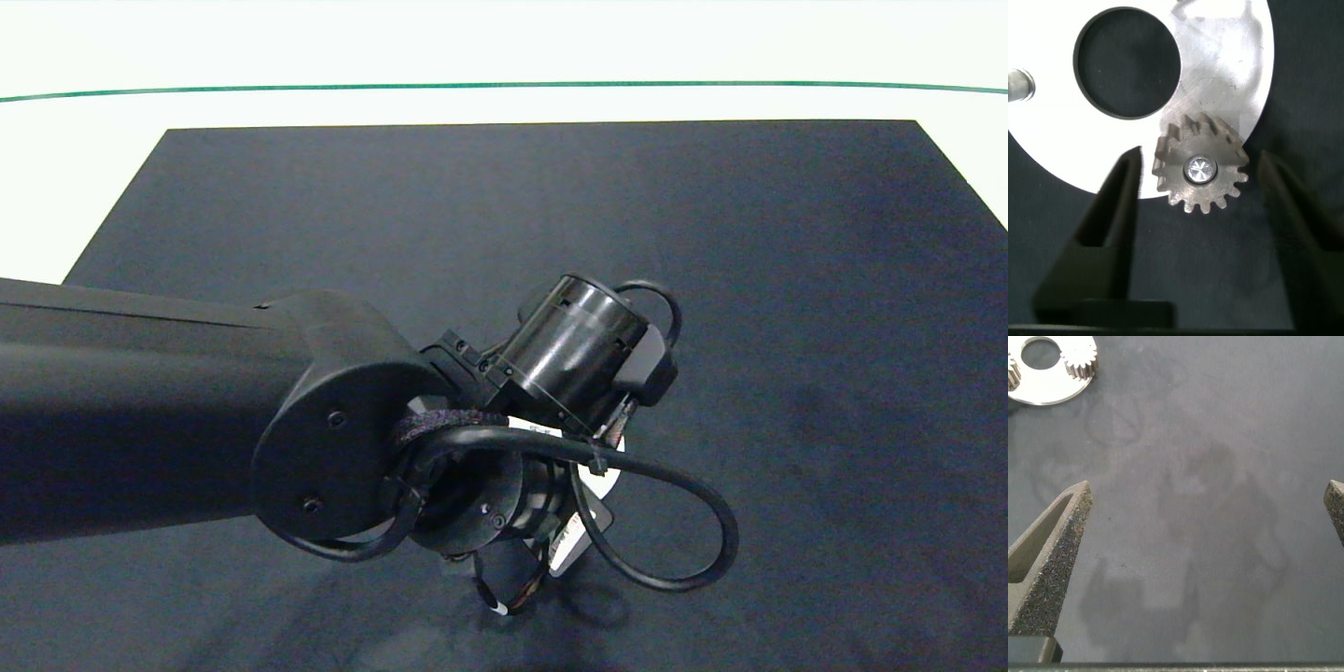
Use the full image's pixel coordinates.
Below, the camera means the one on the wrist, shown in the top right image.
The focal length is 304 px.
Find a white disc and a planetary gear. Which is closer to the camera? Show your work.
White disc: at (1054, 139), depth ≈ 15.5 cm
Planetary gear: at (1199, 171), depth ≈ 12.0 cm
Compare the depths: 12.0 < 15.5
Closer to the camera: planetary gear
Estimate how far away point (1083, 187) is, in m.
0.16
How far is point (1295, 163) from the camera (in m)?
0.16
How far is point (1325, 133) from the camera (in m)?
0.16
